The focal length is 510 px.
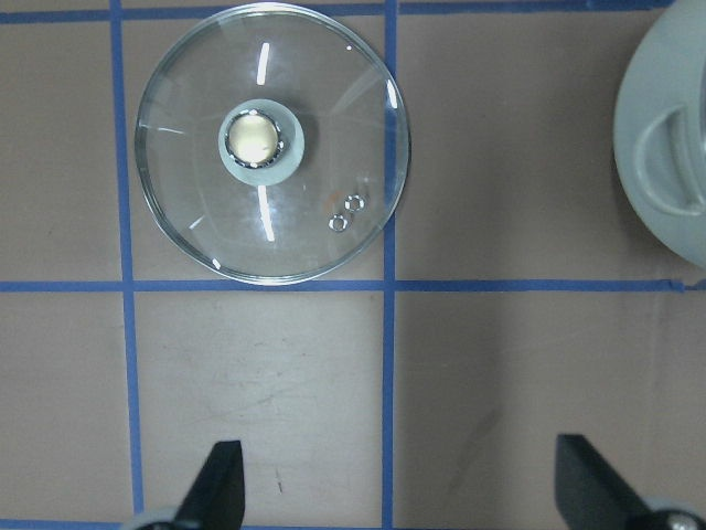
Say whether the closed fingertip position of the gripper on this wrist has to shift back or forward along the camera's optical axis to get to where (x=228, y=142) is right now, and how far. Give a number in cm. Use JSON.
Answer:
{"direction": "forward", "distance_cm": 23.0}

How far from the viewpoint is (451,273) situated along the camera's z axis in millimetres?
457

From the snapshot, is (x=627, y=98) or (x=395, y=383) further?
(x=395, y=383)

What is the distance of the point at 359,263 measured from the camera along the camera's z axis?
0.459 meters

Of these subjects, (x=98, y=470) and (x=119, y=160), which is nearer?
(x=119, y=160)

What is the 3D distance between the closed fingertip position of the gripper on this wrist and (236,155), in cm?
28.9

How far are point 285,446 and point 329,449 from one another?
0.137ft

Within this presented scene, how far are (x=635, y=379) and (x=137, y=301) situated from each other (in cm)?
46.1

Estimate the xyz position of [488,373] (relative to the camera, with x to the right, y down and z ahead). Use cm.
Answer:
(11.9, 10.0, 46.5)

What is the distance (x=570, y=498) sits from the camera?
13.5 centimetres

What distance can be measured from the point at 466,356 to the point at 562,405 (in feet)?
0.326

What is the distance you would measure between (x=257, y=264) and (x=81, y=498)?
29.1cm

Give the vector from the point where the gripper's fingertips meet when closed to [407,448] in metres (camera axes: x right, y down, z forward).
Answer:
(0.035, 0.114, 0.316)

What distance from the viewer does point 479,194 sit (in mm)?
448

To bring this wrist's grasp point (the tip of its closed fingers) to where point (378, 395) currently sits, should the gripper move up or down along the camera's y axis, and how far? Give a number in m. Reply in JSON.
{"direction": "down", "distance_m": 0.063}

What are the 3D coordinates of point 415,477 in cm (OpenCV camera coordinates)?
(5.4, 20.0, 47.9)

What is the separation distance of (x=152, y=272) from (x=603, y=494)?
43.0 cm

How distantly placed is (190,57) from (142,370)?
0.287 metres

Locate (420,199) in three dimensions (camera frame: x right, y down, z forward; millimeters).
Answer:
(56, -57, 451)

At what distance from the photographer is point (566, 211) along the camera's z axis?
0.447 metres

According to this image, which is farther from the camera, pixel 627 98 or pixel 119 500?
pixel 119 500

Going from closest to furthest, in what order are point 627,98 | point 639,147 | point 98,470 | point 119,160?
point 639,147 < point 627,98 < point 119,160 < point 98,470

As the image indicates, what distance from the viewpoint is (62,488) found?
494 mm

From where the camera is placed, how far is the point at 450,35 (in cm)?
43.4

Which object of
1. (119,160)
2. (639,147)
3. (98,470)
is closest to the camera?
(639,147)

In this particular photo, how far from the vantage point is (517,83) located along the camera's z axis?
436 millimetres

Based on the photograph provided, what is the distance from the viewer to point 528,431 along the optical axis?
470mm
